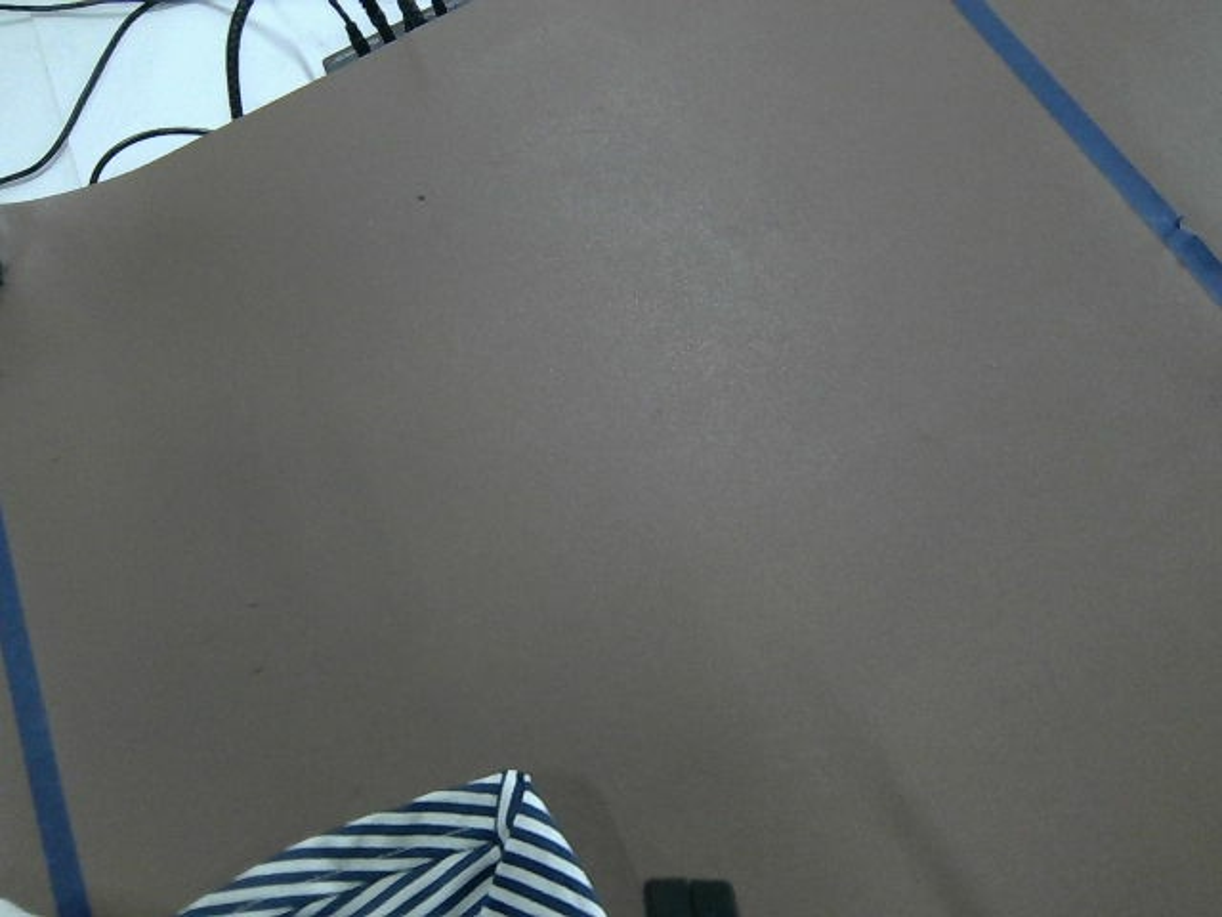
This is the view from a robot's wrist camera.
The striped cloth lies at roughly 244 mm from the camera.
